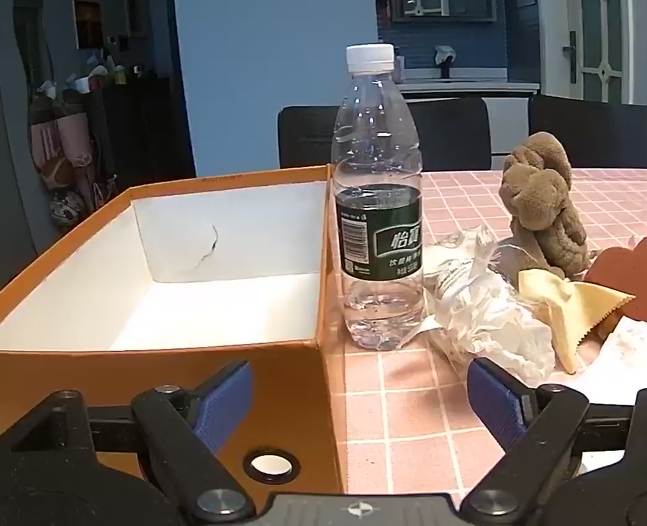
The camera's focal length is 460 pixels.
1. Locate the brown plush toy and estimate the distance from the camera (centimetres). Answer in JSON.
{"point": [543, 208], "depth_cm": 30.3}
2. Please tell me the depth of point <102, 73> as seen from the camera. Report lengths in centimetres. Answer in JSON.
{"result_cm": 283.0}
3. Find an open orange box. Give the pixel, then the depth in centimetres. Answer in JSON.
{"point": [140, 375], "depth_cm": 17.9}
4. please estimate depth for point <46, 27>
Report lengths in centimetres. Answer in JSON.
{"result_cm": 239.1}
